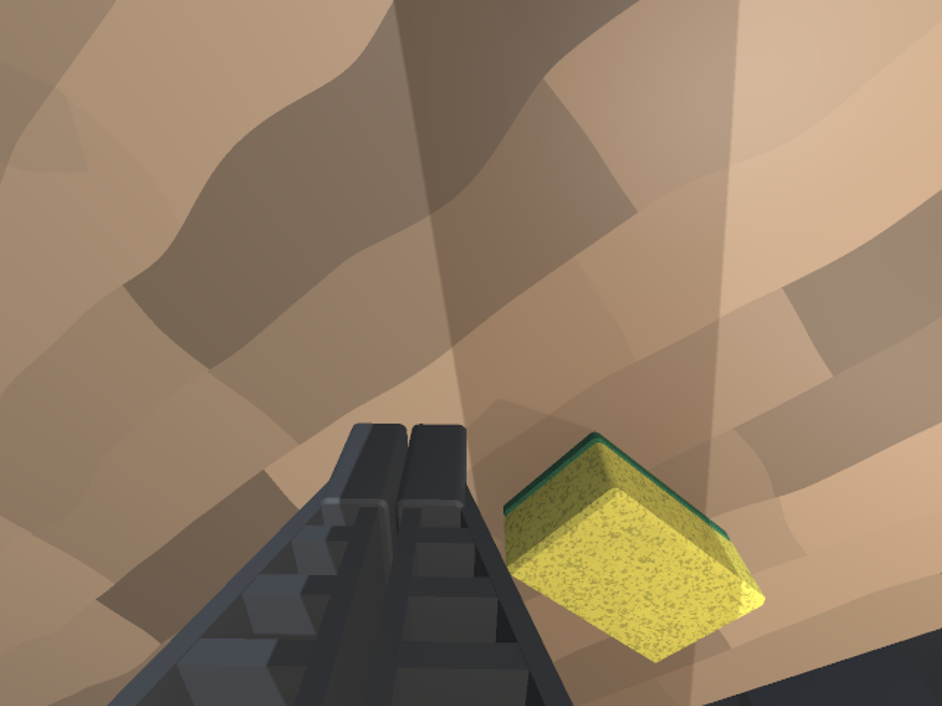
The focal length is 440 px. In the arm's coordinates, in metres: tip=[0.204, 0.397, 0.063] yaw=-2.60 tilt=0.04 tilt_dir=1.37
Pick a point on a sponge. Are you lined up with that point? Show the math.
Sponge: pixel (626, 552)
Spot straight below the gripper: (450, 297)
Error right in the image: about 0.065 m
Error up in the image: about -0.084 m
Image right, in the arm's axes = (cos(yaw), sin(yaw)) = (cos(-2.60), sin(-2.60)) = (-0.857, -0.516)
Image up, in the arm's axes = (-sin(yaw), cos(yaw)) = (0.516, -0.857)
Move = error right * image right + error up * image up = 0.065 * (-0.857, -0.516) + (-0.084) * (0.516, -0.857) = (-0.099, 0.038) m
Goal = tip + move = (0.204, 0.397) + (-0.099, 0.038) = (0.105, 0.435) m
Length of the move = sqrt((-0.099)^2 + 0.038^2) = 0.106 m
Lined up (within 0.02 m)? 0.106 >= 0.02, so no
